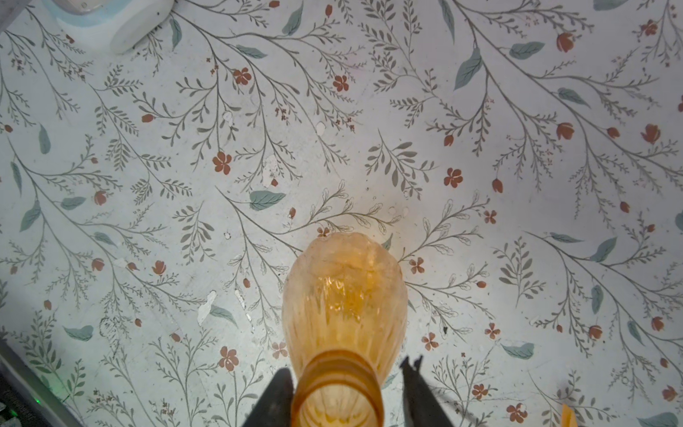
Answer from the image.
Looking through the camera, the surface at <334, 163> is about 10.4 inches away.
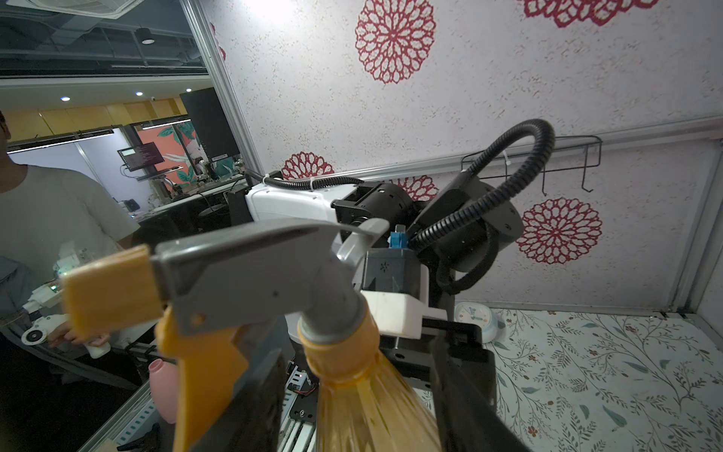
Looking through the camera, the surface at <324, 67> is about 24.1 inches away.
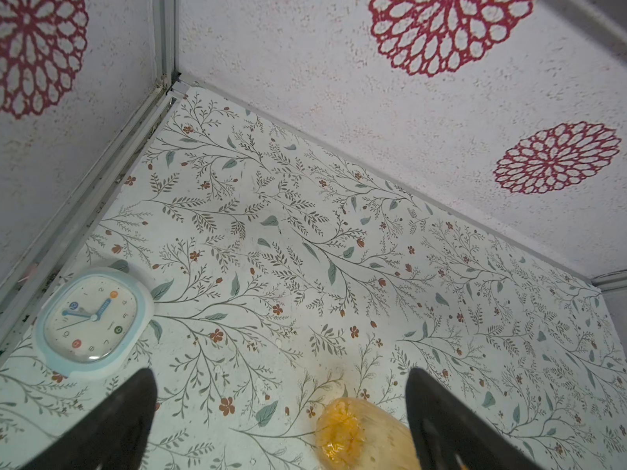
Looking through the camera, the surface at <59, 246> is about 11.6 inches away.
